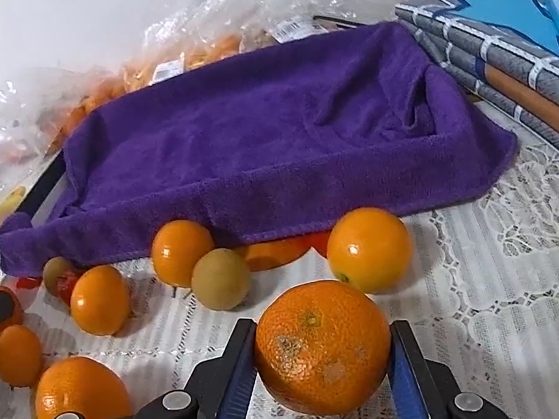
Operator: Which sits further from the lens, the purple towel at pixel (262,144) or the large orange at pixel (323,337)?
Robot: the purple towel
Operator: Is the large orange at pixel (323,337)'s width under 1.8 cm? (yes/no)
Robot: no
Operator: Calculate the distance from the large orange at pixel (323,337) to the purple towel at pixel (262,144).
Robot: 17.8 cm
